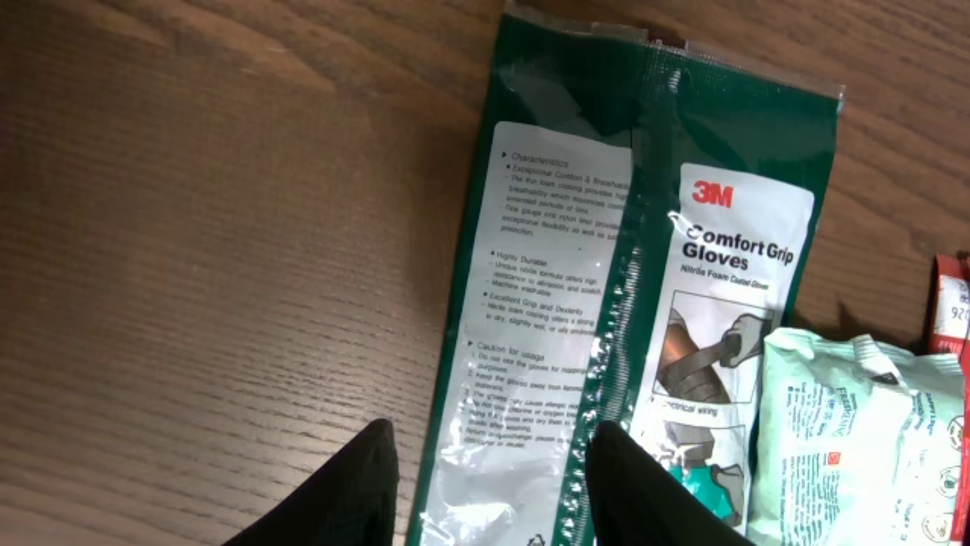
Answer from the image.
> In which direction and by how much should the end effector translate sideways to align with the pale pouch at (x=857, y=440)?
Right: 14.0 centimetres
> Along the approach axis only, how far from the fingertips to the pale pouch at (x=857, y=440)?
6.7 centimetres
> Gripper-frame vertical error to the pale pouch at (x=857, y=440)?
Down: 6.5 centimetres
